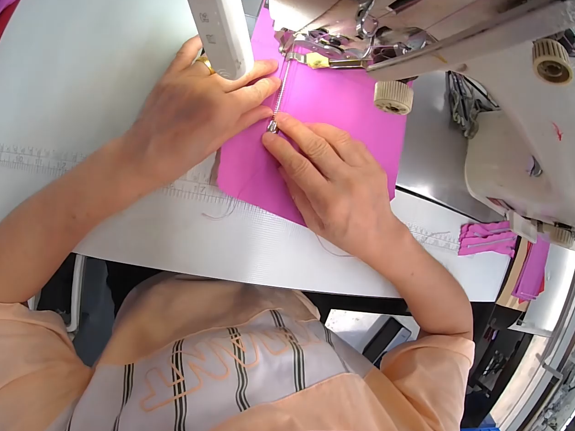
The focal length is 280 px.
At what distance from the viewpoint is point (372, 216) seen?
215mm

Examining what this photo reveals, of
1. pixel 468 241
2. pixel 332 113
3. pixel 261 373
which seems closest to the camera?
pixel 261 373

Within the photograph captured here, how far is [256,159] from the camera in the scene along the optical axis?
0.754 feet

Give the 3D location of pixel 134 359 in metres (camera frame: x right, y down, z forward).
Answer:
(-0.133, 0.129, 0.201)

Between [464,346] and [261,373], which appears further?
[464,346]

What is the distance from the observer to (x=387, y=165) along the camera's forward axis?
0.264 metres

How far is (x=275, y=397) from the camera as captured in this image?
0.201 meters

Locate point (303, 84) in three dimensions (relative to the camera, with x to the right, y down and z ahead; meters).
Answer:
(0.017, -0.115, 0.230)

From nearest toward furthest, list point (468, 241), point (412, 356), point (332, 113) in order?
point (332, 113)
point (412, 356)
point (468, 241)

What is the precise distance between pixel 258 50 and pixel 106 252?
0.218m

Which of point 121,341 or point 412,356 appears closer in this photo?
point 121,341

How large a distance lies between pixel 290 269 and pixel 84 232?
0.181m

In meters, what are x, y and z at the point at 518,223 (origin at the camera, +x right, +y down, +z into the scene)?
(0.297, 0.006, 0.268)

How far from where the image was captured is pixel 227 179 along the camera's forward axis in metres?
0.221

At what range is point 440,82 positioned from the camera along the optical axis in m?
0.284

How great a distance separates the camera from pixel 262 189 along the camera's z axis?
0.238 m

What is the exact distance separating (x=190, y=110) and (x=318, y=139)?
0.317 feet

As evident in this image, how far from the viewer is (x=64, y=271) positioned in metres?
0.651

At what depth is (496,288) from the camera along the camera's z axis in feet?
1.306

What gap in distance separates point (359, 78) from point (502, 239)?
356mm

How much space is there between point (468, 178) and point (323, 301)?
38.3cm

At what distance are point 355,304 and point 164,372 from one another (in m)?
0.494
